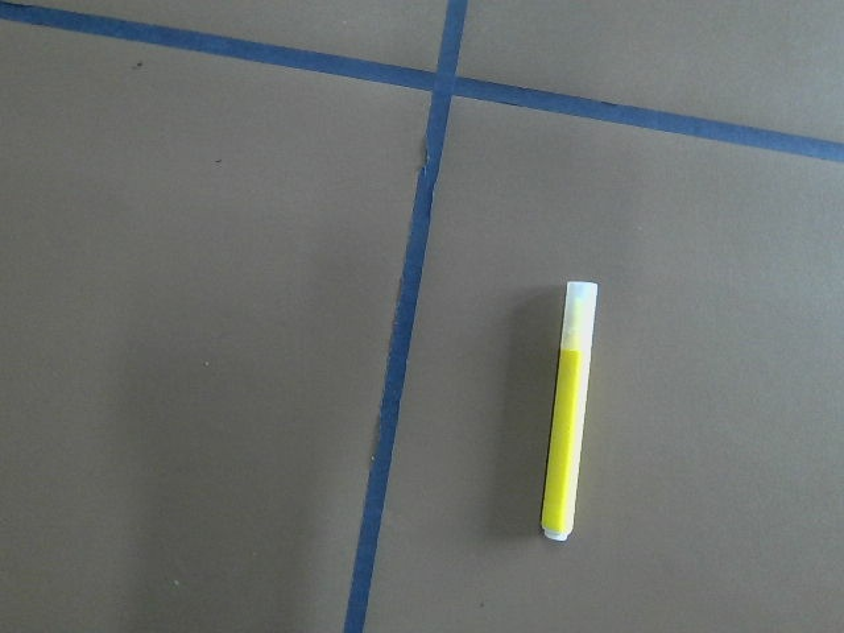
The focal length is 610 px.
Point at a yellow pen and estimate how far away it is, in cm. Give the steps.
Location: (582, 293)
Endpoints: (555, 539), (582, 282)
Size in the image = sqrt((582 - 555)**2 + (539 - 282)**2) = 258 px
Real size ~ 13.4 cm
Depth = focal length * real size / size in the image = 610 * 13.4 / 258 = 31.7 cm
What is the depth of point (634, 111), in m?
0.328
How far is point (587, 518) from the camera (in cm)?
32.6
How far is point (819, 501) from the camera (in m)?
0.330
